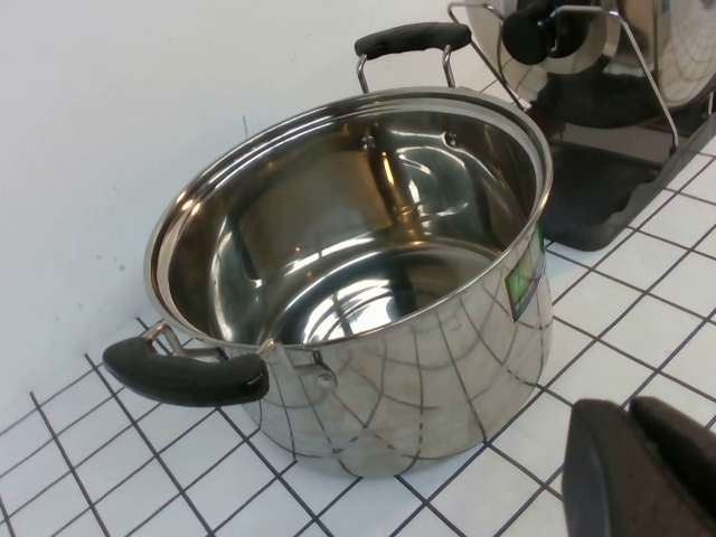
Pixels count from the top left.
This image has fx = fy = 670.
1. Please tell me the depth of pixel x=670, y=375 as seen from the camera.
39.0cm
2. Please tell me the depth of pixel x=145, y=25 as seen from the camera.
50.2cm
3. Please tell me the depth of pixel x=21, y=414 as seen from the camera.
53.3cm
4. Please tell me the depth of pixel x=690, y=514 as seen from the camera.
7.7cm
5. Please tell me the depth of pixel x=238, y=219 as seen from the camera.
47.3cm
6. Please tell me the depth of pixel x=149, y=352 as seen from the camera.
28.8cm
